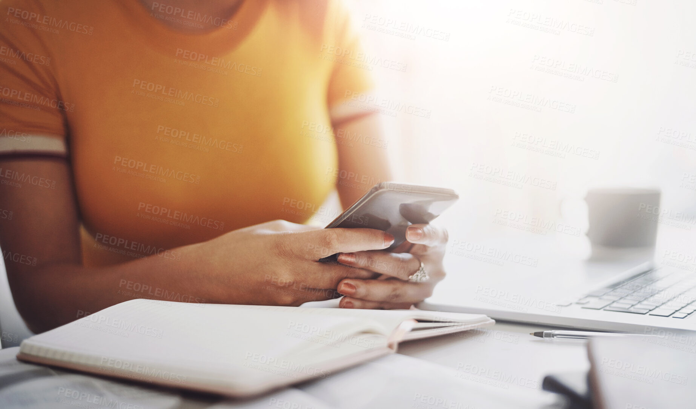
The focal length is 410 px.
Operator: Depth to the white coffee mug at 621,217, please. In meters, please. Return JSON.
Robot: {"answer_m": 0.500}
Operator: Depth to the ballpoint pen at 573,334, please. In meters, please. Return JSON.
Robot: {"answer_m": 0.264}
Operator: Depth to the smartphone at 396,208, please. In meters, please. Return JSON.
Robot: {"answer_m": 0.293}
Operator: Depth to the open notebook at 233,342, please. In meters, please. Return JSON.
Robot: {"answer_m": 0.208}
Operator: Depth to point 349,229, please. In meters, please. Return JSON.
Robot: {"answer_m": 0.309}
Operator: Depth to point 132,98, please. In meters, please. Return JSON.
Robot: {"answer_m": 0.528}
